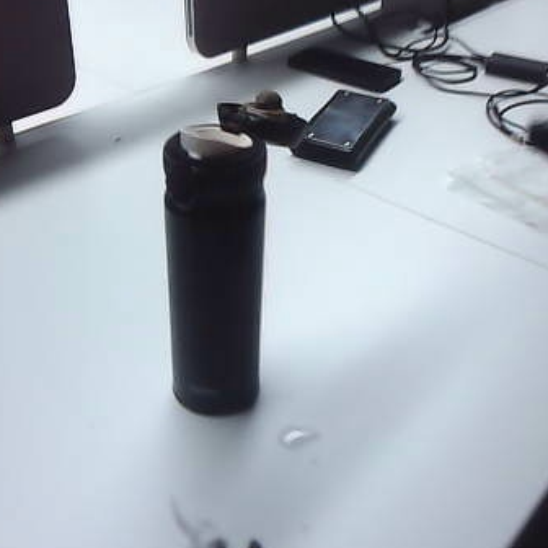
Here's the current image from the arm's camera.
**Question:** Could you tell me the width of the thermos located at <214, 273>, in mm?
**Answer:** 60 millimeters

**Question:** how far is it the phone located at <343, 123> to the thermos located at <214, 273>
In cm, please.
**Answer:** 47.5 centimeters

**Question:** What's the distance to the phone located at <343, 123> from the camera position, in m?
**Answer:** 0.879 meters

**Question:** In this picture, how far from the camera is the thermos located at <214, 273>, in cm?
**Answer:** 45.1 centimeters

